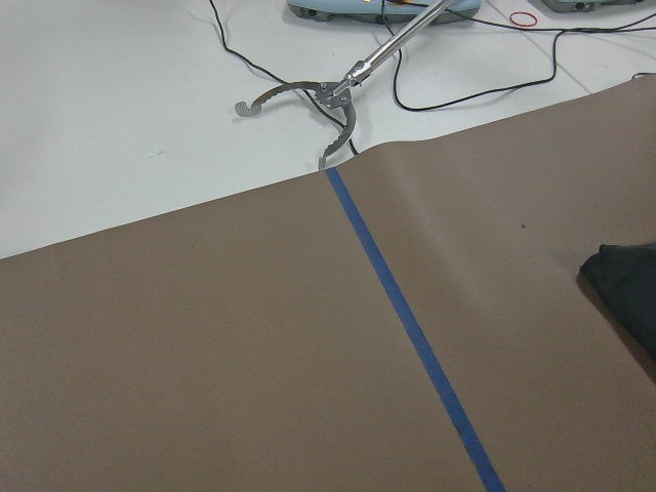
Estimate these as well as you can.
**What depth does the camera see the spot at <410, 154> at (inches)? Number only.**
16.7

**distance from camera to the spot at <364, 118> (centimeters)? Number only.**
61.6

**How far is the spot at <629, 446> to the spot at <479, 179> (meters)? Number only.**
0.223

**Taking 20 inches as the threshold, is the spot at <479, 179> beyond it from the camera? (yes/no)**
no

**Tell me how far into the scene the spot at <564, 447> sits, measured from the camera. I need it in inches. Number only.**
11.0

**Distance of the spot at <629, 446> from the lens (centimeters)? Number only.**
27.7

